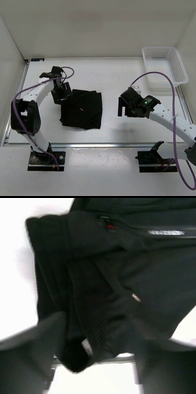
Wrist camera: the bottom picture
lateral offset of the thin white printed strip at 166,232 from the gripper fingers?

right: 8.0 cm

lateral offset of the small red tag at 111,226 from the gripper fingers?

right: 1.6 cm

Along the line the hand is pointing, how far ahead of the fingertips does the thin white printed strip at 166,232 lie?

approximately 9.0 cm

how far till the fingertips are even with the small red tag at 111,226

approximately 7.9 cm

